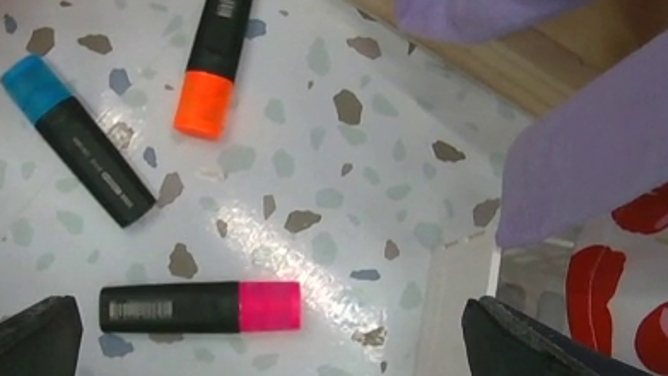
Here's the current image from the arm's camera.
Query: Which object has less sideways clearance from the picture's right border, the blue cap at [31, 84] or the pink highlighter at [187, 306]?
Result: the pink highlighter
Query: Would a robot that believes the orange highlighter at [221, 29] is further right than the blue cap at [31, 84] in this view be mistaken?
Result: no
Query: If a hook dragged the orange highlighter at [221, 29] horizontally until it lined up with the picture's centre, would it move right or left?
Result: right
